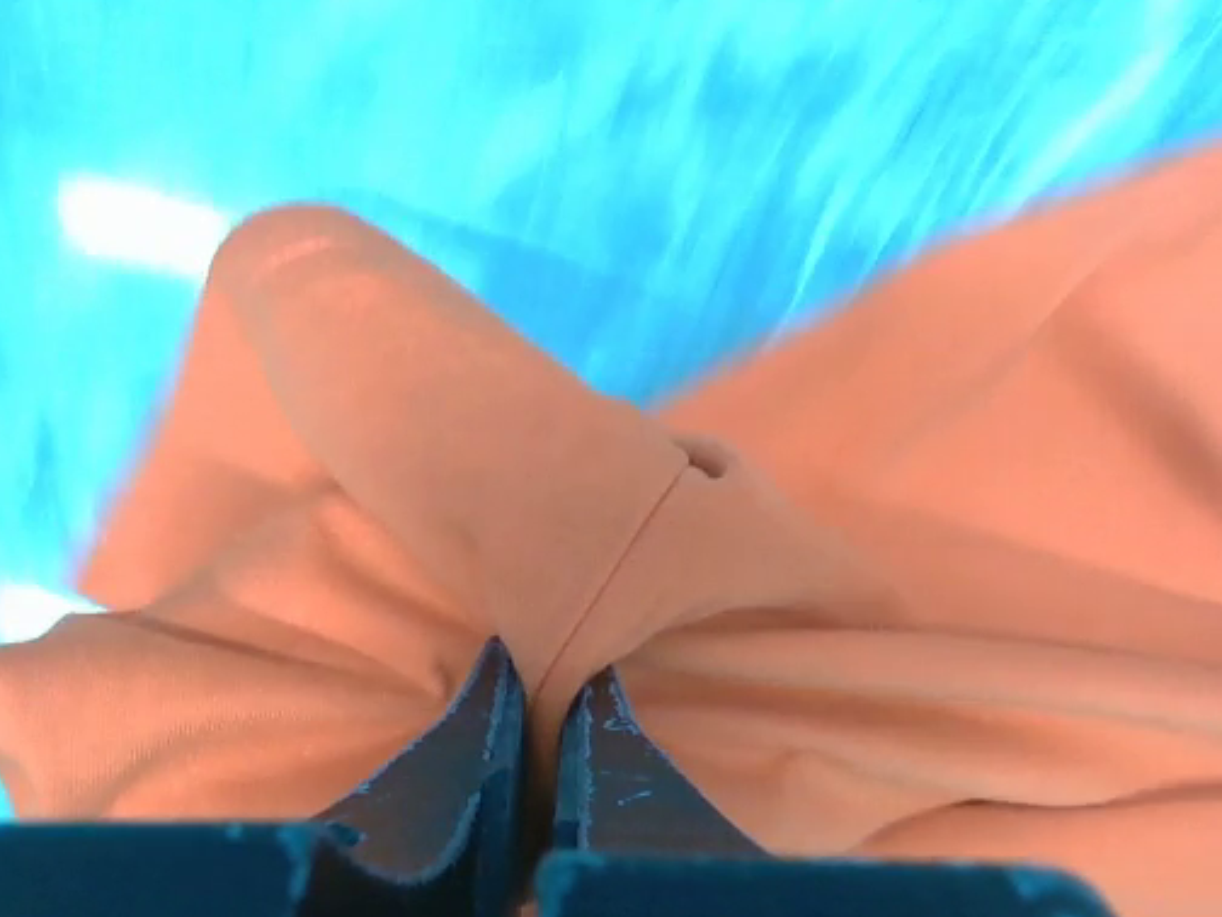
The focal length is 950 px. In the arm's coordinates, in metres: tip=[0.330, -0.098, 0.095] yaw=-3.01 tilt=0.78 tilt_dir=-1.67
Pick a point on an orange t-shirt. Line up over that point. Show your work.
Orange t-shirt: at (992, 571)
Spot straight below the gripper: (502, 585)
Gap right in the picture ≈ 0.125 m
Gap up in the picture ≈ 0.002 m
Picture right, in the arm's axes = (cos(yaw), sin(yaw)) = (cos(-3.01), sin(-3.01)) = (-0.991, -0.131)
Picture up, in the arm's axes = (-sin(yaw), cos(yaw)) = (0.131, -0.991)
Move = gap right × picture right + gap up × picture up = 0.125 × (-0.991, -0.131) + 0.002 × (0.131, -0.991) = (-0.124, -0.018) m
Target = tip + move = (0.330, -0.098) + (-0.124, -0.018) = (0.206, -0.116) m
Distance to move = √((-0.124)² + (-0.018)²) = 0.125 m
Lined up already (within 0.02 m)? 0.125 ≥ 0.02, so no
